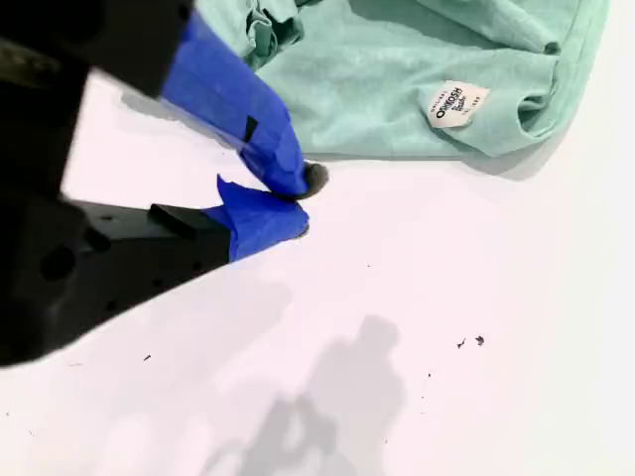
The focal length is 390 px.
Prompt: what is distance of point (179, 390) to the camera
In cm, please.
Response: approximately 21.8 centimetres

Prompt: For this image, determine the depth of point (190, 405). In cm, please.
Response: approximately 21.4 centimetres

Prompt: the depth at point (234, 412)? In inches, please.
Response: approximately 8.1 inches

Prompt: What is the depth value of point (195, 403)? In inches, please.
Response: approximately 8.4 inches

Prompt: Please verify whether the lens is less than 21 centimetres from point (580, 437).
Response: yes

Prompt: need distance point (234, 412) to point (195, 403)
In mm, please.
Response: approximately 24 millimetres

